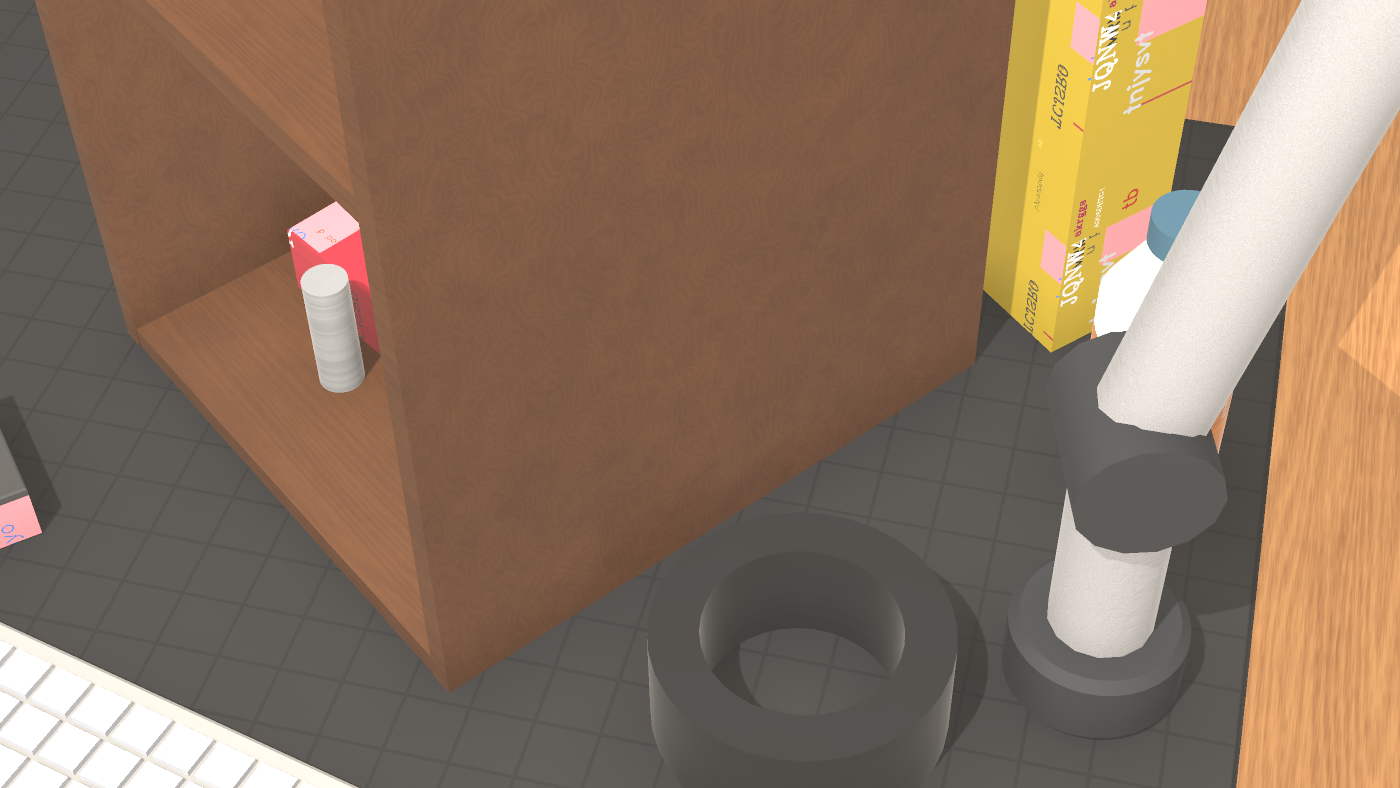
Report the point-to-point distance between the surface at (303, 305) and the surface at (208, 290). Give it in cm. Just the number.
4.5
Quick one: the surface at (449, 107) nearer the lens than the surface at (208, 290)?
Yes
What is the Euclidean distance between the surface at (449, 107) and the cylinder at (333, 327) in cm? Just the number.
27.2
